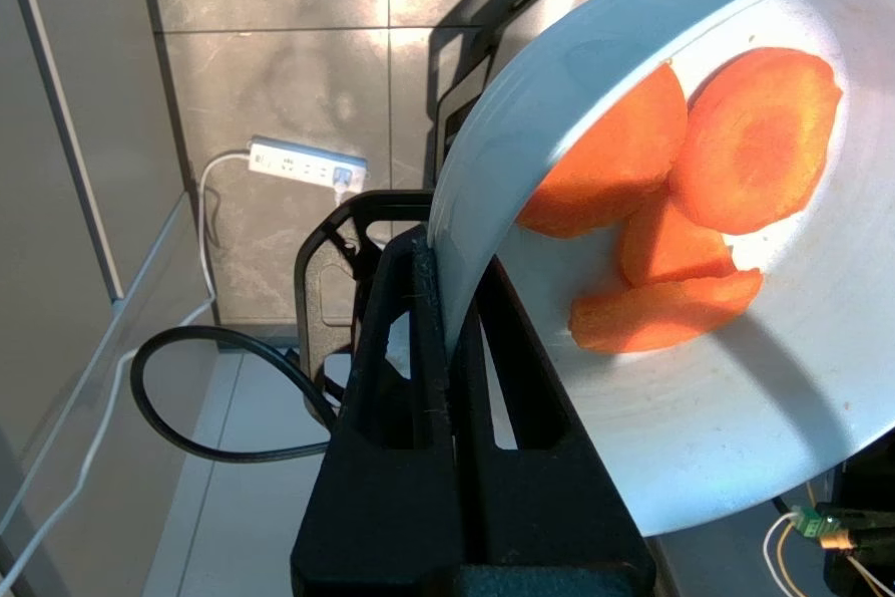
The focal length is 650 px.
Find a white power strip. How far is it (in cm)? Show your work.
Location: (284, 160)
Edges: (249, 152), (365, 178)
Size in pixels = √((365 − 249)² + (178 − 152)²) = 119 px
Actual size ≈ 20.9 cm
Depth = focal length × actual size / size in pixels = 650 × 20.9 / 119 = 114.2 cm
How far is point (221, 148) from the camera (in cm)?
117.5
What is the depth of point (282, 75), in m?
1.097
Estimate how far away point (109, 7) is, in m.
0.815
